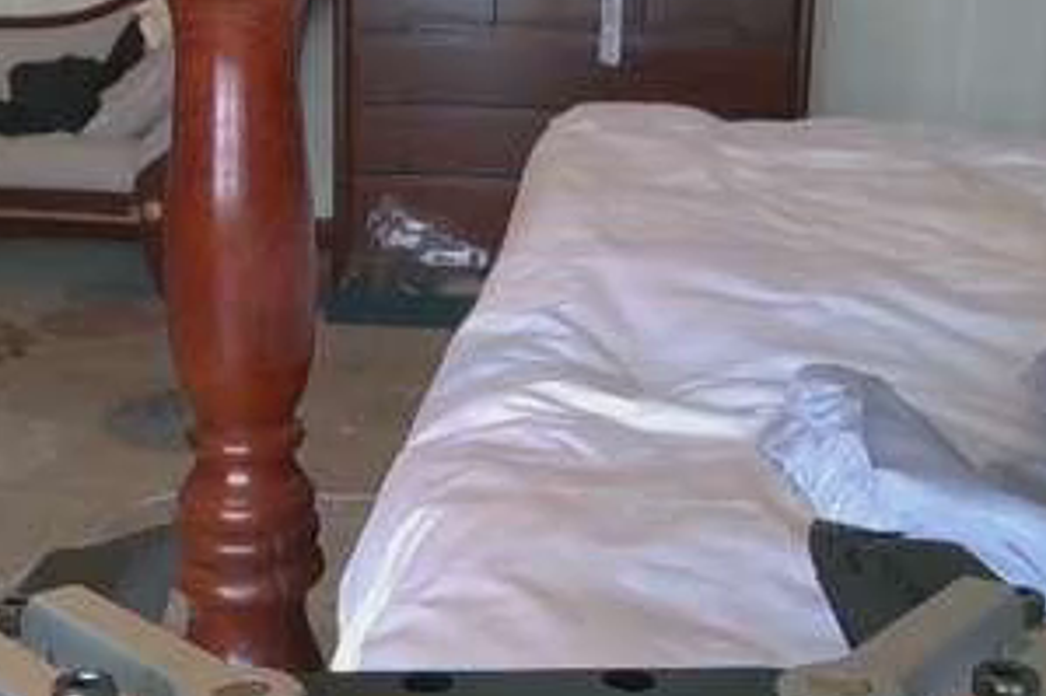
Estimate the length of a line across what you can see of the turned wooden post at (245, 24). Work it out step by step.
True size ≈ 7.9 cm
Opposite edges: (174, 28), (303, 22)
Size in pixels = sqrt((303 - 174)^2 + (28 - 22)^2) = 129 px
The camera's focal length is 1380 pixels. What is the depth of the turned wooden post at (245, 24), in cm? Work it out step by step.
Depth = focal length * true size / size in pixels = 1380 * 7.9 / 129 = 84.5 cm
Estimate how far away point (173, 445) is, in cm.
240.7
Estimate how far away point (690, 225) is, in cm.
112.6
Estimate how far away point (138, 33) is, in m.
3.593
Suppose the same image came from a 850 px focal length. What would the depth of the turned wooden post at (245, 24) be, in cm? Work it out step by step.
Depth = focal length * true size / size in pixels = 850 * 7.9 / 129 = 52.1 cm
